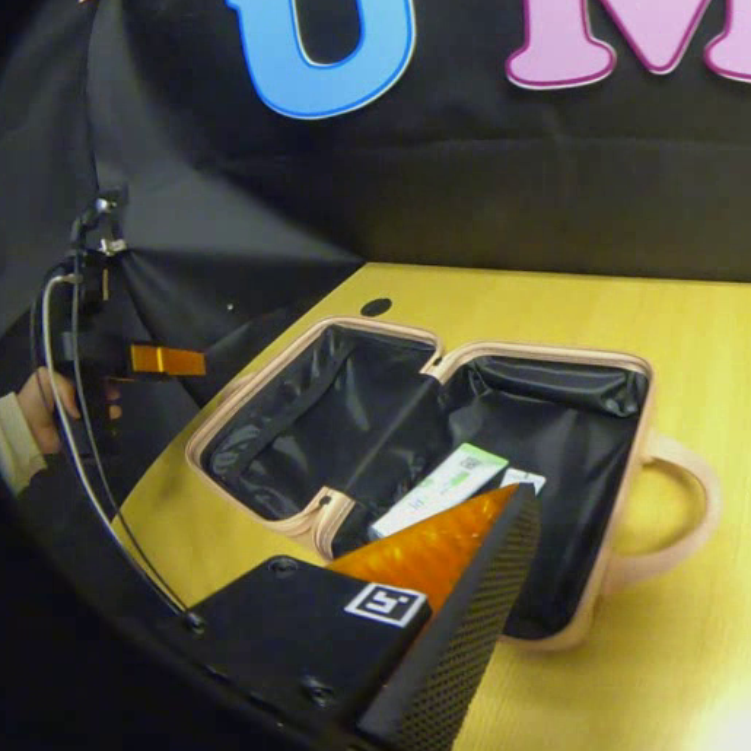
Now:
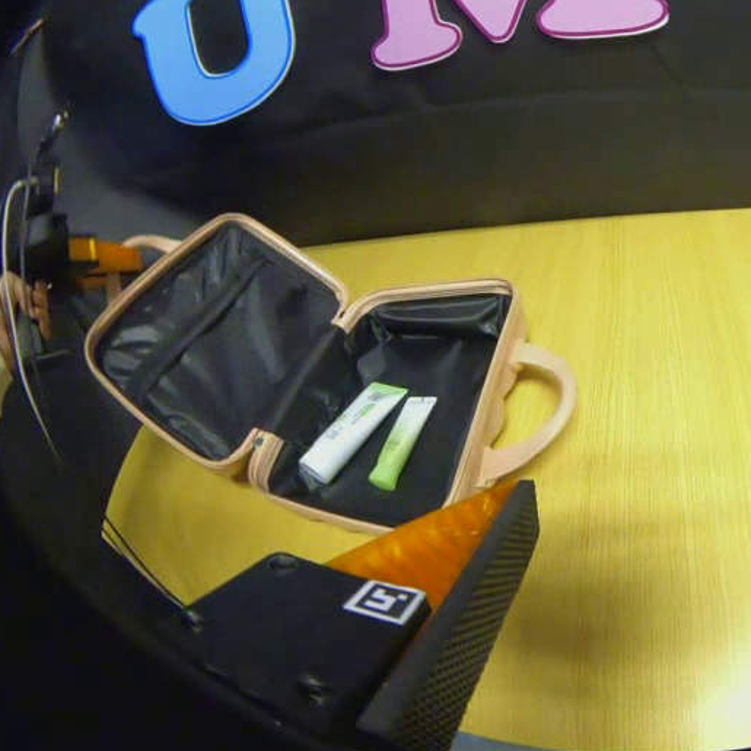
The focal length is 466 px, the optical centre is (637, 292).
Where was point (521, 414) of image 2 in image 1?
[637, 511]
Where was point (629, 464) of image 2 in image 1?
out of view
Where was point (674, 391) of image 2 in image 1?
out of view
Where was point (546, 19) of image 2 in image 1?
[715, 54]
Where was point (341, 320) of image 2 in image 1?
[436, 369]
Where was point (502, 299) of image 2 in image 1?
[633, 377]
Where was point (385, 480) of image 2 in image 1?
hidden
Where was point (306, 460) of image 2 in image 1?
[380, 525]
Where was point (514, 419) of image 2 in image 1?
[628, 515]
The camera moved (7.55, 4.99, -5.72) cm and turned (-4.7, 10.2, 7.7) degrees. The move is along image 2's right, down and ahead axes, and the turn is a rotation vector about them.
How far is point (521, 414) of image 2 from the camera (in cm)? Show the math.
In image 1: (637, 511)
Lens distortion: too large to triangulate
Depth by eye ≈ 43.4 cm
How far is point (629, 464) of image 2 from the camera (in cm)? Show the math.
In image 1: out of view, so can't triangulate
Depth by eye ≈ 38.0 cm
